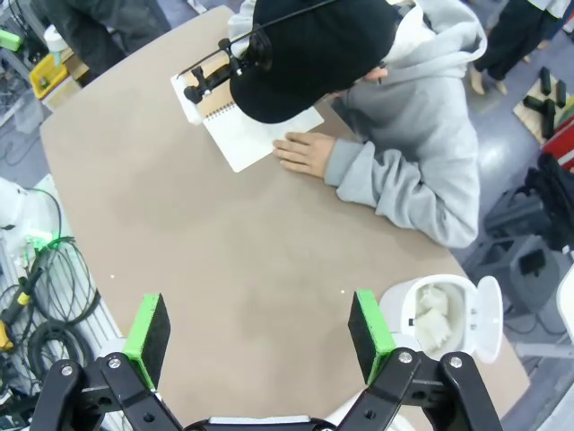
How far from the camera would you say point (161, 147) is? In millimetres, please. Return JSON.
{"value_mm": 629}
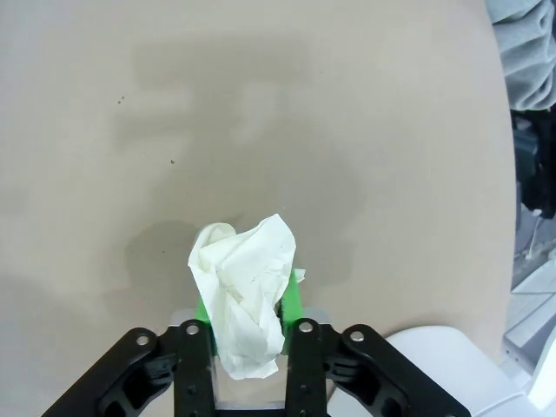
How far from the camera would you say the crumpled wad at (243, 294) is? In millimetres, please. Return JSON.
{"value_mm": 123}
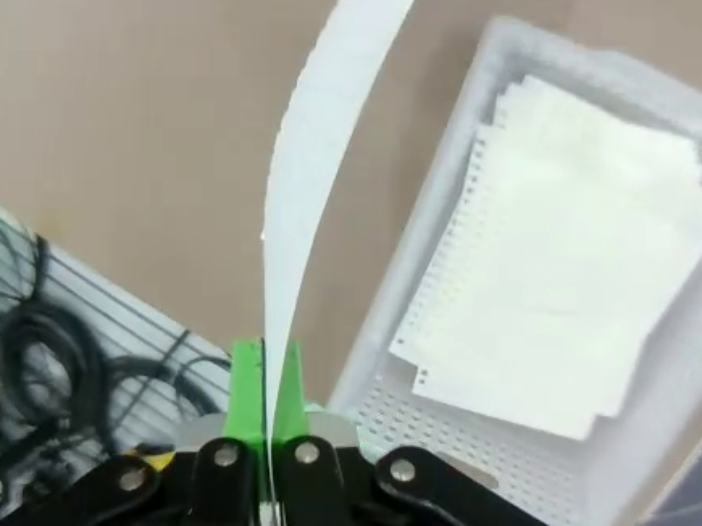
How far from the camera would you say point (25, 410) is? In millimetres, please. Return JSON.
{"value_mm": 780}
